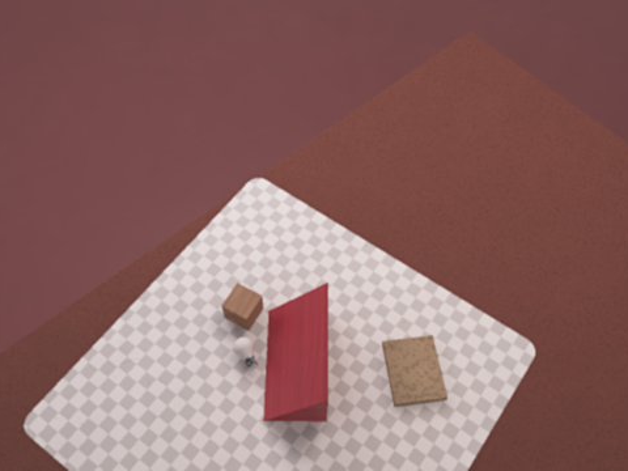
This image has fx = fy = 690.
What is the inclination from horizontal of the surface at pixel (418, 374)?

0 degrees

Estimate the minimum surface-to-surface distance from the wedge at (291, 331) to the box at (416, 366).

0.06 m

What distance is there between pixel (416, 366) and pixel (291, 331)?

0.14 m

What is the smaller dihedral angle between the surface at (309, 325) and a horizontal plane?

48 degrees

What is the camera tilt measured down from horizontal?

59 degrees

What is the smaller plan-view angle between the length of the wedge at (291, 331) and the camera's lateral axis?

89 degrees

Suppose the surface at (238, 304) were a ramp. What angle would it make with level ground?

1 degree

